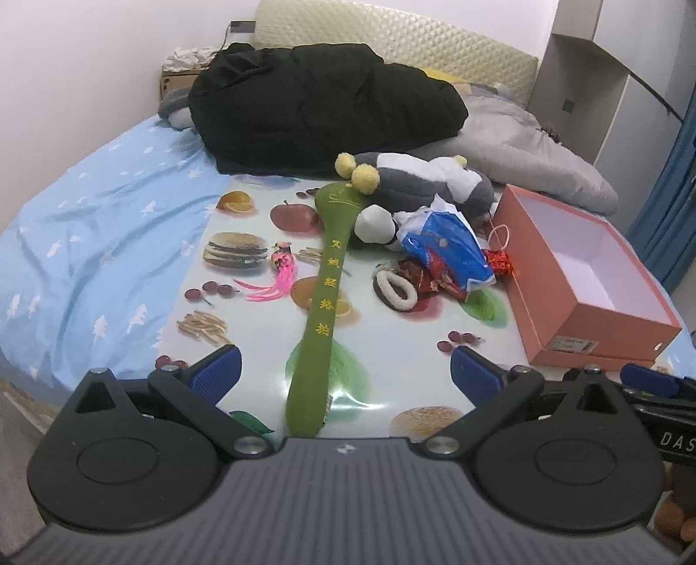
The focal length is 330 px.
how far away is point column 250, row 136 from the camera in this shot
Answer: 61.5 cm.
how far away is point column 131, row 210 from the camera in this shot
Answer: 48.0 cm.
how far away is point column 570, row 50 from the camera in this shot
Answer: 142.0 cm.
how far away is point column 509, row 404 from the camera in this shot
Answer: 7.3 cm.
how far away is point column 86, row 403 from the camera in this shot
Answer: 6.5 cm.
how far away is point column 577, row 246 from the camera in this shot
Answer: 62.6 cm.
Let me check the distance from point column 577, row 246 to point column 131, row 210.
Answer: 93.6 cm.
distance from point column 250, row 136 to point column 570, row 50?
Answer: 227.5 cm.
